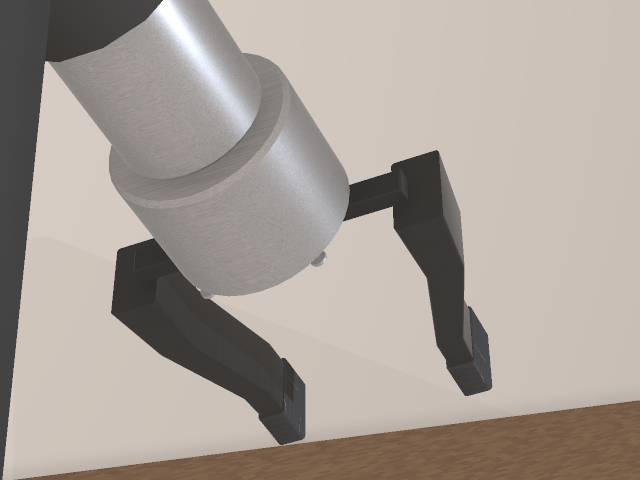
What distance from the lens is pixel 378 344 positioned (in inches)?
174.66

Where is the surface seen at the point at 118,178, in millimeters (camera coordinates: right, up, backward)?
(-55, 17, -471)

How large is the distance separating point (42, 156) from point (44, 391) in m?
0.540

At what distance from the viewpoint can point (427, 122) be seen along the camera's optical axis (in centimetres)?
441.0

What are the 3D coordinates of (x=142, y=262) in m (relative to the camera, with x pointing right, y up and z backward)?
(-0.052, -0.007, -0.511)

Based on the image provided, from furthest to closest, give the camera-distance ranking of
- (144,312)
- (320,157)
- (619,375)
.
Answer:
(619,375) → (144,312) → (320,157)

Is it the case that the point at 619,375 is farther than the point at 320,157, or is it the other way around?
the point at 619,375

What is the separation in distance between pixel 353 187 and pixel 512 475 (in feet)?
12.259

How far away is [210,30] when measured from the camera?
0.441 meters

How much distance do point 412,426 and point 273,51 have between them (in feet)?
3.538

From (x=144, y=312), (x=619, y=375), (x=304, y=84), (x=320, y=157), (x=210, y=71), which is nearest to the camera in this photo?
(x=210, y=71)

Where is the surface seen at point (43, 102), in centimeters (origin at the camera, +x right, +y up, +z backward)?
(-61.4, 30.5, -384.7)

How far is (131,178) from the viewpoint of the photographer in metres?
0.469

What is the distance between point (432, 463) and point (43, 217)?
1128 mm

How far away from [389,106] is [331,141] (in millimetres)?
188

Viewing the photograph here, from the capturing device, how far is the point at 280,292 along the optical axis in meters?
4.255

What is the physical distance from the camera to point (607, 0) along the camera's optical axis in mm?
4661

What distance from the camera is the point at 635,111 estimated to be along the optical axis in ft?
15.670

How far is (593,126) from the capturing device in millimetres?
4704

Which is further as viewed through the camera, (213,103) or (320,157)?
(320,157)

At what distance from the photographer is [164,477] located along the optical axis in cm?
402.0

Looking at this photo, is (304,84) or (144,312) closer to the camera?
(144,312)
